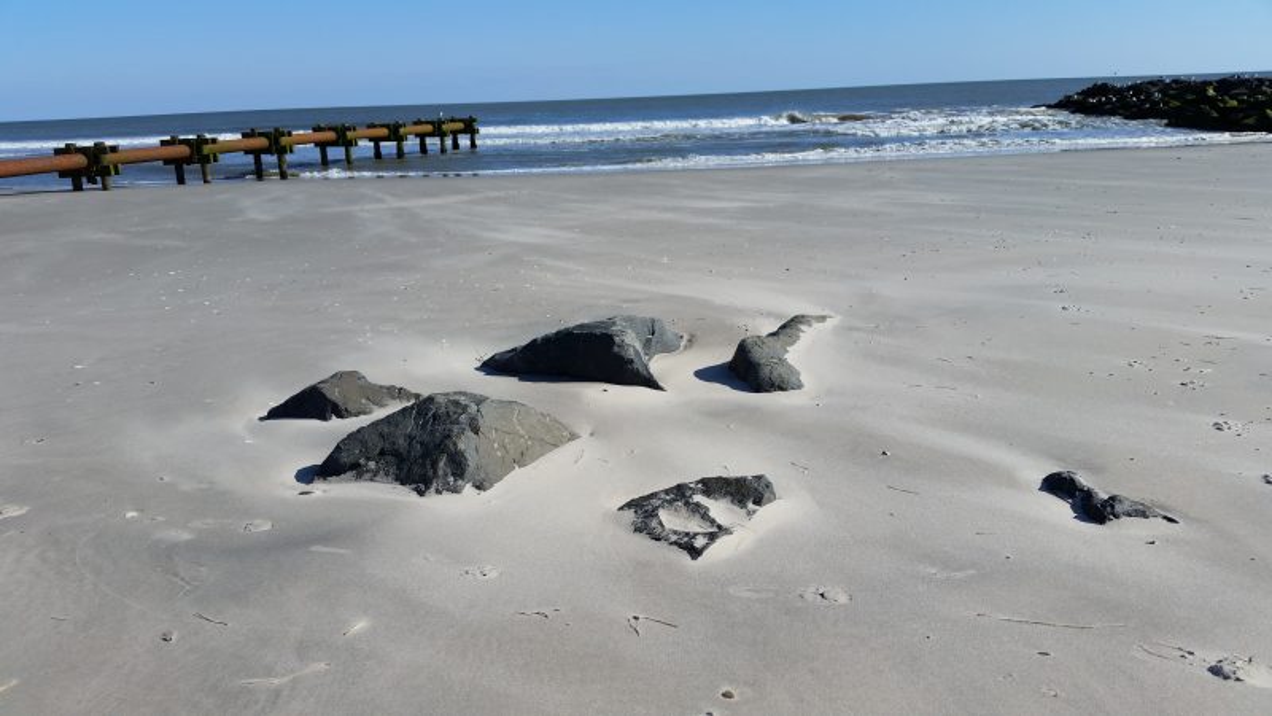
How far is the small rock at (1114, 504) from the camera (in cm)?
299.0
